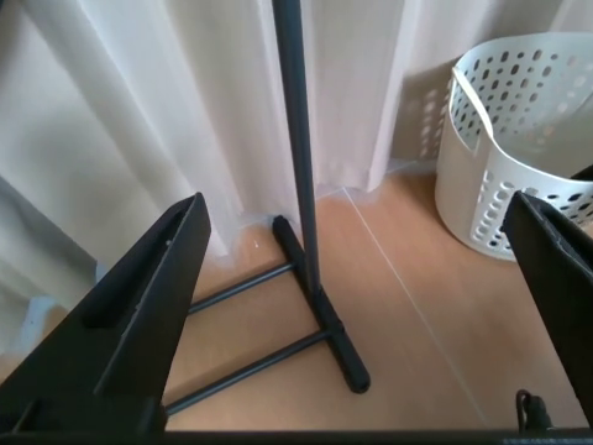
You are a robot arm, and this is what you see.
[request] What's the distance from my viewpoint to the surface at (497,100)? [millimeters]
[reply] 891 millimeters
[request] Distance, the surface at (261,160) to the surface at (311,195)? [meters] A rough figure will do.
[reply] 0.25 meters
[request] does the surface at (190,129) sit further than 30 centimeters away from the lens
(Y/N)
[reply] Y
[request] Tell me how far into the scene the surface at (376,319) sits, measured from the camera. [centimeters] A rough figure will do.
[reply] 82 centimeters
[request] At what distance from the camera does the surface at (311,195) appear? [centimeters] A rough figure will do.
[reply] 54 centimeters
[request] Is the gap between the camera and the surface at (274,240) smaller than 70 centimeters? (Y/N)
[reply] N
